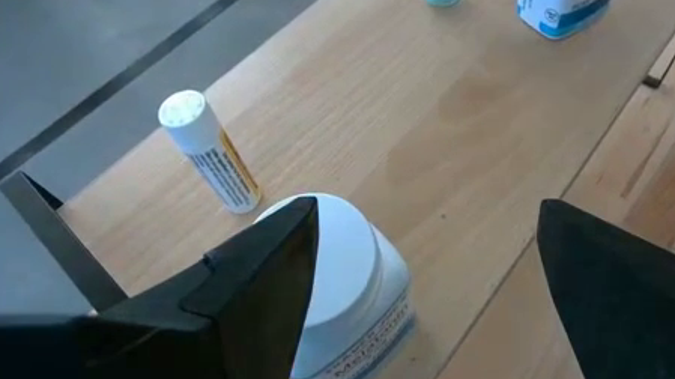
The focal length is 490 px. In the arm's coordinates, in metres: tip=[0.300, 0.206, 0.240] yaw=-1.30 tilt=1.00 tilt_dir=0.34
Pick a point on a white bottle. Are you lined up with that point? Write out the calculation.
White bottle: pixel (348, 301)
Where the gripper would land, going straight down: (446, 346)
Offset right in the image ≈ -0.024 m
Offset up in the image ≈ -0.009 m (measured parallel to the ground, though from here the point appears above the landing spot)
Image right, in the arm's axes = (cos(yaw), sin(yaw)) = (cos(-1.30), sin(-1.30)) = (0.267, -0.964)
Image up, in the arm's axes = (-sin(yaw), cos(yaw)) = (0.964, 0.267)
Move = offset right × image right + offset up × image up = -0.024 × (0.267, -0.964) + (-0.009) × (0.964, 0.267) = (-0.015, 0.021) m
New position = tip + move = (0.300, 0.206) + (-0.015, 0.021) = (0.285, 0.227) m
Length of the move = √((-0.015)² + 0.021²) = 0.026 m
Lined up (within 0.02 m)? 0.026 ≥ 0.02, so no
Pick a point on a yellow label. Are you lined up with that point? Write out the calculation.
Yellow label: pixel (236, 161)
Where the gripper would land, going straight down: (446, 346)
Offset right in the image ≈ -0.086 m
Offset up in the image ≈ 0.068 m
Image right, in the arm's axes = (cos(yaw), sin(yaw)) = (cos(-1.30), sin(-1.30)) = (0.267, -0.964)
Image up, in the arm's axes = (-sin(yaw), cos(yaw)) = (0.964, 0.267)
Move = offset right × image right + offset up × image up = -0.086 × (0.267, -0.964) + 0.068 × (0.964, 0.267) = (0.043, 0.101) m
New position = tip + move = (0.300, 0.206) + (0.043, 0.101) = (0.343, 0.307) m
Length of the move = √(0.043² + 0.101²) = 0.110 m
Lined up (within 0.02 m)? 0.110 ≥ 0.02, so no
